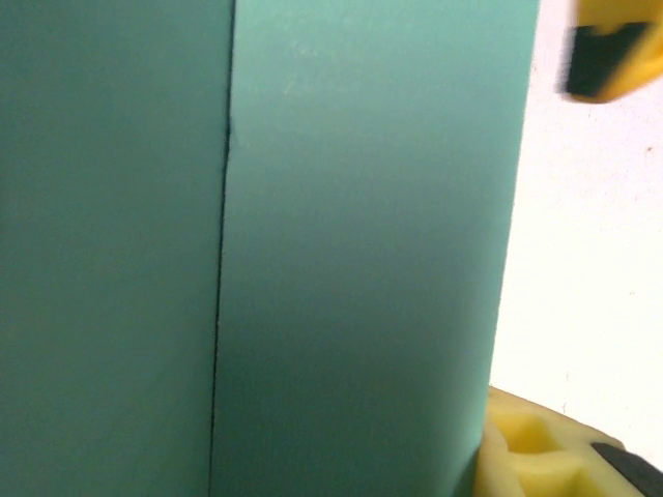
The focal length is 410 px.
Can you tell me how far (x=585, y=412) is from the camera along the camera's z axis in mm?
206

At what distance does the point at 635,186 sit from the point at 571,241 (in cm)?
4.3

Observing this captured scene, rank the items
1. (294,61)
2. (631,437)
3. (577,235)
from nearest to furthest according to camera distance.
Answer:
(294,61), (631,437), (577,235)

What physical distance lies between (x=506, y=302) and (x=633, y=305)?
2.39 inches

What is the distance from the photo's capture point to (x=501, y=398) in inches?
2.88

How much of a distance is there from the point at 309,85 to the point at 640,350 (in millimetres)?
229

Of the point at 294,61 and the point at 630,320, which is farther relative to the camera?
the point at 630,320

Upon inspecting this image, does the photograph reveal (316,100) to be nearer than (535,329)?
Yes

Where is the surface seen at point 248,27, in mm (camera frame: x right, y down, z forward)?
(-11, -29, 53)

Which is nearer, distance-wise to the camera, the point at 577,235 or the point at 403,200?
the point at 403,200

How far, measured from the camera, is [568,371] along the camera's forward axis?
214mm

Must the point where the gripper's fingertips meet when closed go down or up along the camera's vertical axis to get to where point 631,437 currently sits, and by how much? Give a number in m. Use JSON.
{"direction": "down", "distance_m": 0.057}

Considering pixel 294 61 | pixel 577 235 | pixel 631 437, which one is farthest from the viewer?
pixel 577 235

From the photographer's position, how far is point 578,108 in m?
0.241

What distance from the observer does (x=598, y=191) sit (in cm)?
22.6

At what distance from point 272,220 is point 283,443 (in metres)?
0.033

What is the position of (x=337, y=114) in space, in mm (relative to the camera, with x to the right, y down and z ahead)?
(1, -18, 55)

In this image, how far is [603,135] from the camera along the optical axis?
232mm

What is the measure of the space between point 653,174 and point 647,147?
1.6 centimetres

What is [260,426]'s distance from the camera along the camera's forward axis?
5.9 centimetres

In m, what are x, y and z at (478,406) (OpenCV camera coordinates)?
(0.022, 0.023, 0.059)

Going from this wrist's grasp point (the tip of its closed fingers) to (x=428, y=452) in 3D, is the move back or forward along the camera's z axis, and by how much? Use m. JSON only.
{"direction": "back", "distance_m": 0.033}

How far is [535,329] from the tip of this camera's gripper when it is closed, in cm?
17.5

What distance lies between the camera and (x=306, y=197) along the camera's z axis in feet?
0.184

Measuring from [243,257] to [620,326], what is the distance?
0.225 m

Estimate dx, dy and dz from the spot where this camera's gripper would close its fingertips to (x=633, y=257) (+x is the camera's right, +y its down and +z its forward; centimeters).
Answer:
(15.9, -3.0, 11.9)

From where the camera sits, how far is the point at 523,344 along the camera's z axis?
0.227 m
